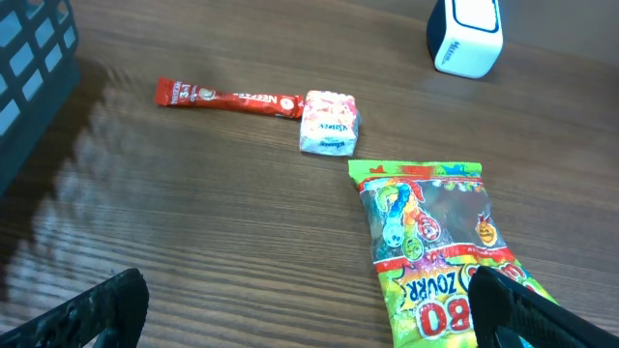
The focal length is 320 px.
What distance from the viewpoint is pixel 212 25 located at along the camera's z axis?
0.427 m

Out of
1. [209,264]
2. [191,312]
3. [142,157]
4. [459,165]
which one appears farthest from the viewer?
[459,165]

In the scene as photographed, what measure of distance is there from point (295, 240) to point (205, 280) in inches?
2.94

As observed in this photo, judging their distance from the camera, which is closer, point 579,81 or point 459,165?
point 459,165

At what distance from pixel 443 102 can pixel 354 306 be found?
0.310 meters

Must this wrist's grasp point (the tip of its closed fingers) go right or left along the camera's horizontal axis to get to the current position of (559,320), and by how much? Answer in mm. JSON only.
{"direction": "right", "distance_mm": 53}

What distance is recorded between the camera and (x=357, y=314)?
9.09 inches

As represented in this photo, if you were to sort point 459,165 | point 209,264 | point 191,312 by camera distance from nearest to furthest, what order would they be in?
point 191,312
point 209,264
point 459,165

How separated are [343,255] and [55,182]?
237 mm

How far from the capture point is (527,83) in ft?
1.661

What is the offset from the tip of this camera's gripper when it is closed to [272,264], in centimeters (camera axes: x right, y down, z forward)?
(-2.8, 3.5, 14.6)

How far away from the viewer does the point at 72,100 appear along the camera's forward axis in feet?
0.982

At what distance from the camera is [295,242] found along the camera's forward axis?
256 millimetres

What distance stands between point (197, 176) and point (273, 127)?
96mm

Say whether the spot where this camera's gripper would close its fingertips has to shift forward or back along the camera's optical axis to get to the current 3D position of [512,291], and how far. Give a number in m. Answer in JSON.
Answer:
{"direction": "back", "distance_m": 0.019}

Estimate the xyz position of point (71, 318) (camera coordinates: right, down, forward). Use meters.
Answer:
(-0.050, 0.030, 0.065)

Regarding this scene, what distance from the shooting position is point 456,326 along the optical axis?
0.221 metres

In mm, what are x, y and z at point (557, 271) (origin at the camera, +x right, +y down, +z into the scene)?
(231, 90, 290)

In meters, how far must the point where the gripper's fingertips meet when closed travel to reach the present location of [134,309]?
0.049

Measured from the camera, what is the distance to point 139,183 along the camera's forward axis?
260 millimetres

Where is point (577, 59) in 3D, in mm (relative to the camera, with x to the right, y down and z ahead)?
(525, -226, 609)

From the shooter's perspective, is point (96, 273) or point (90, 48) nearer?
point (96, 273)

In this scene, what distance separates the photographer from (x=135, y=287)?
0.087m

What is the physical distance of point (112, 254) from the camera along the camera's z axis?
0.729 feet

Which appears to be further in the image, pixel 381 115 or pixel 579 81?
pixel 579 81

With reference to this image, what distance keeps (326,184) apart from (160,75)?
0.724ft

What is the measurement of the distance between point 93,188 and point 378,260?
0.235 meters
